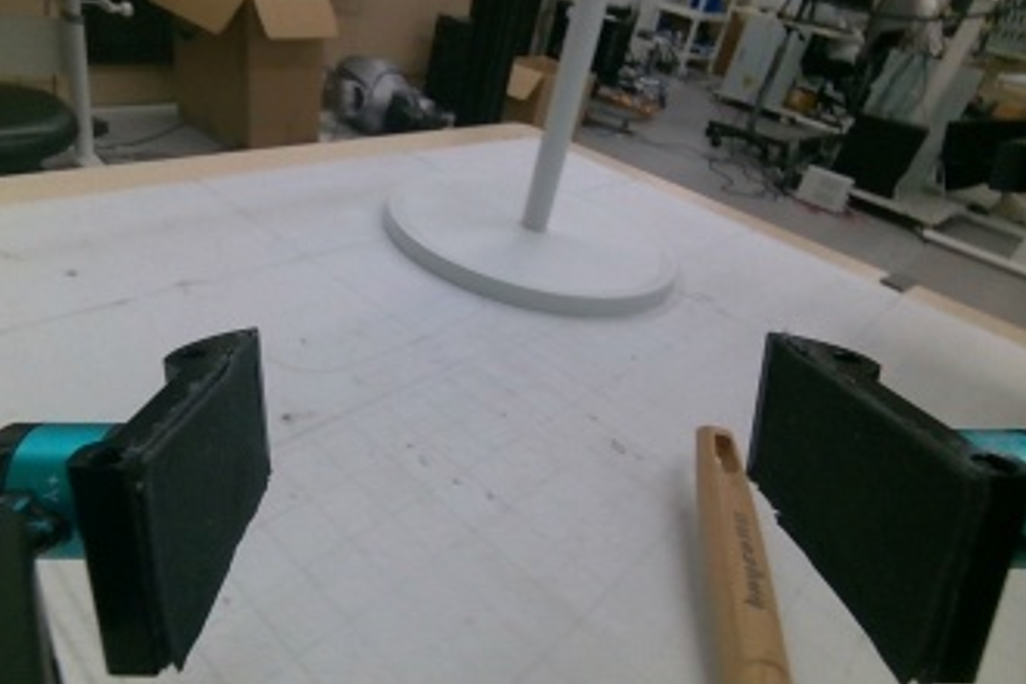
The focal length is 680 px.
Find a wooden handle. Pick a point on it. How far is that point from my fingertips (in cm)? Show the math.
Where the fingertips would meet: at (502, 383), depth ≈ 11.4 cm
Wooden handle: at (753, 657), depth ≈ 20.2 cm
Forward = object depth - fingertip depth = 20.2 - 11.4 = 8.8 cm
Right of the fingertips ≈ 8.4 cm
Down from the fingertips ≈ 8.9 cm
Distance = √(forward² + right² + down²) = √(8.8² + 8.4² + 8.9²) = 15.1 cm
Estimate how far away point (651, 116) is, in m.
3.91
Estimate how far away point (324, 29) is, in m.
2.20
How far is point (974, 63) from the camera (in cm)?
321.1
